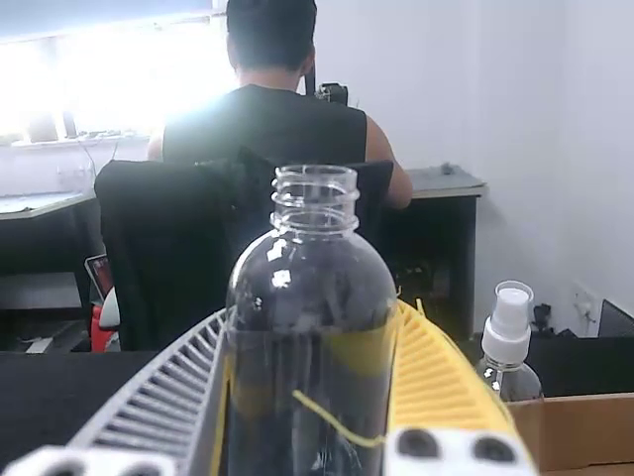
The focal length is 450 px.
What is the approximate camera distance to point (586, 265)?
1.29 metres

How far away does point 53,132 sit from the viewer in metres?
2.25

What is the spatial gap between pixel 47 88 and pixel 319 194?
2.55 metres

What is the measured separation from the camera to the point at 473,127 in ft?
5.75

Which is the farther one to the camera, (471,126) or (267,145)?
(471,126)

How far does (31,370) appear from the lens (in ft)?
1.56

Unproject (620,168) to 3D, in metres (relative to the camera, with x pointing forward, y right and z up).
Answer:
(1.094, 0.764, 0.156)

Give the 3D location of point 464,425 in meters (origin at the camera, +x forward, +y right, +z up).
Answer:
(0.083, 0.029, -0.035)

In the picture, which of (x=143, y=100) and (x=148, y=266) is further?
(x=143, y=100)

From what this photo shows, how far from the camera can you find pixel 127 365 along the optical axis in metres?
0.48

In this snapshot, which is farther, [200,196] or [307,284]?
[200,196]

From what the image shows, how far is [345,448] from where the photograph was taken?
102mm

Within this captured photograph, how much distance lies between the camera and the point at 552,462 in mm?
283

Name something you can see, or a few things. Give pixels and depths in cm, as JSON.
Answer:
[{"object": "open bottle", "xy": [311, 327], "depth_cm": 9.8}]

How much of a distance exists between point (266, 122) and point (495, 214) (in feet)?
3.78

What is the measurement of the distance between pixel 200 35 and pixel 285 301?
84.44 inches

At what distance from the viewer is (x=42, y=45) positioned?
215.5 centimetres

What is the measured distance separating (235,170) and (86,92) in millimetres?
1914
